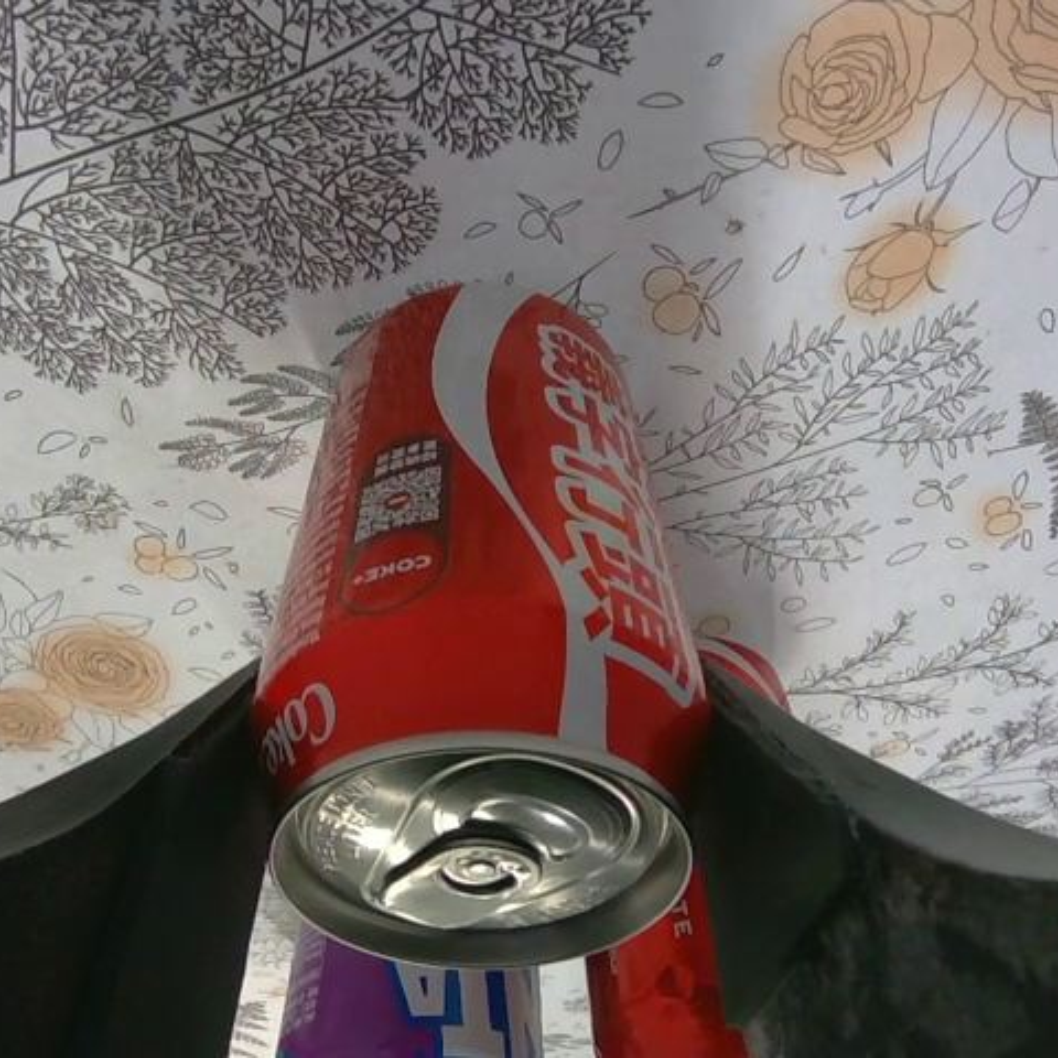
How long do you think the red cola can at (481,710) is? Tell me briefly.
Maybe 0.117 meters.
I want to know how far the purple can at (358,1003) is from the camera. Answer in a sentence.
That's 0.195 meters.
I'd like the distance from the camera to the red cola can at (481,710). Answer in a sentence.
I'd estimate 0.096 meters.
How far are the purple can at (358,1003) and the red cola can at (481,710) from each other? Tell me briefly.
Around 0.135 meters.
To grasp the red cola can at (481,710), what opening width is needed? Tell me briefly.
0.056 meters or so.
